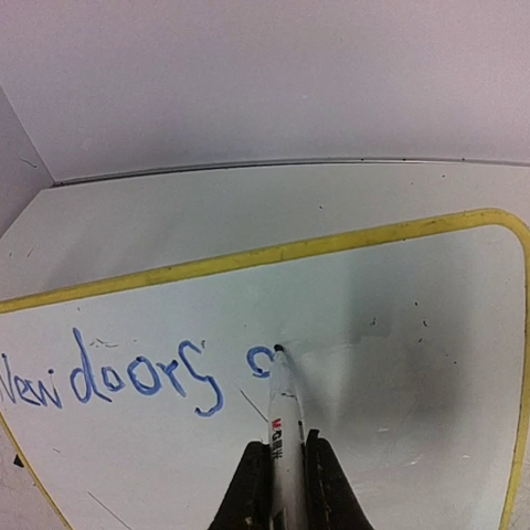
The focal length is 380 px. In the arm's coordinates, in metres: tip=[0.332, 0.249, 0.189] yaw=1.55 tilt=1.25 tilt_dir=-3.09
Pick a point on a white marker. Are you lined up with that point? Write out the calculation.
White marker: pixel (287, 425)
Where the gripper would land if it went straight down: (344, 525)
Gap right in the image ~ -0.001 m
Gap up in the image ~ 0.009 m
Image right, in the arm's axes = (cos(yaw), sin(yaw)) = (cos(1.55), sin(1.55)) = (0.021, 1.000)
Image up, in the arm's axes = (-sin(yaw), cos(yaw)) = (-1.000, 0.021)
Move = gap right * image right + gap up * image up = -0.001 * (0.021, 1.000) + 0.009 * (-1.000, 0.021) = (-0.009, -0.001) m
Target = tip + move = (0.332, 0.249) + (-0.009, -0.001) = (0.323, 0.248) m
Distance to move = sqrt((-0.009)**2 + (-0.001)**2) = 0.009 m
Lined up (within 0.02 m)? 0.009 < 0.02, so yes
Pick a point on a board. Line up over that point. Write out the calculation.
Board: pixel (426, 331)
Where the gripper would land if it went straight down: (344, 525)
Gap right in the image ~ 0.048 m
Gap up in the image ~ 0.050 m
Image right, in the arm's axes = (cos(yaw), sin(yaw)) = (cos(1.55), sin(1.55)) = (0.021, 1.000)
Image up, in the arm's axes = (-sin(yaw), cos(yaw)) = (-1.000, 0.021)
Move = gap right * image right + gap up * image up = 0.048 * (0.021, 1.000) + 0.050 * (-1.000, 0.021) = (-0.049, 0.049) m
Target = tip + move = (0.332, 0.249) + (-0.049, 0.049) = (0.283, 0.298) m
Distance to move = sqrt((-0.049)**2 + 0.049**2) = 0.069 m
Already lined up (within 0.02 m)? 0.069 >= 0.02, so no
